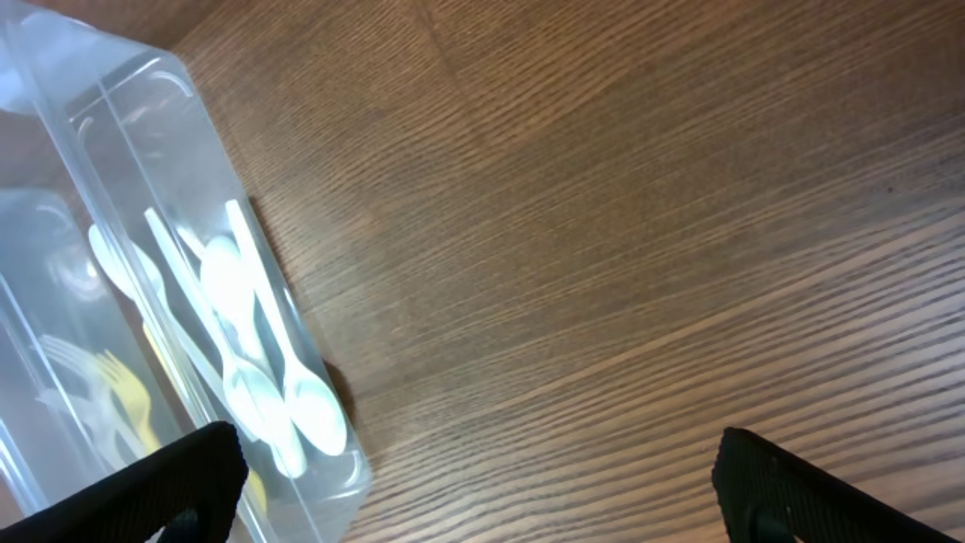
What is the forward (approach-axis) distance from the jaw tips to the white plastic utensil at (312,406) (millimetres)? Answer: 168 mm
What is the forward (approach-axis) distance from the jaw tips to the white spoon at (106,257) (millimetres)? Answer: 226 mm
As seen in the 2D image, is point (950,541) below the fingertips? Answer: yes
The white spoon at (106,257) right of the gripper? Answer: no
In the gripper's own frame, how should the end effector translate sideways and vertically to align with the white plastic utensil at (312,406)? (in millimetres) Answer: left 104 mm / down 132 mm
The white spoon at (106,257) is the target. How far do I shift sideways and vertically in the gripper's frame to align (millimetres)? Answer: left 251 mm / down 56 mm
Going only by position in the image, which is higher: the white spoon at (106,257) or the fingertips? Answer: the white spoon at (106,257)
